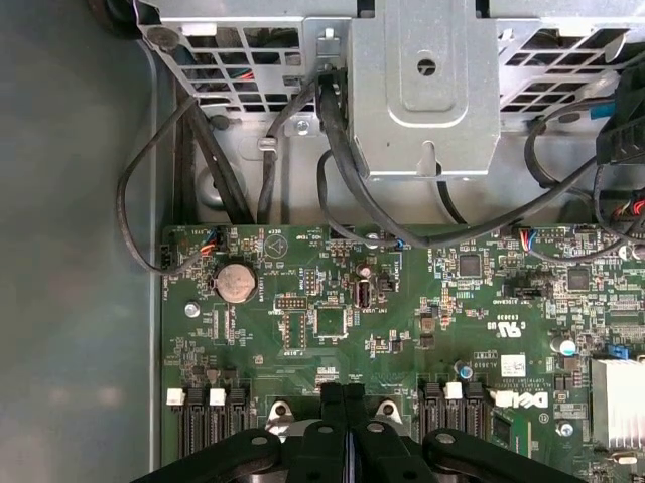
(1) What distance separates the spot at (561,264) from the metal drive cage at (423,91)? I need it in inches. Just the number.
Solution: 5.4
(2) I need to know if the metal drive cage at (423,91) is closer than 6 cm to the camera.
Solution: no
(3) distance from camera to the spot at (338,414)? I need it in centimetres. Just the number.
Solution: 12.4
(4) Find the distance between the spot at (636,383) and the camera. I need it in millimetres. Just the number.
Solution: 200
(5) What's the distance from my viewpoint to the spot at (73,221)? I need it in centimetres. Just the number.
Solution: 14.0
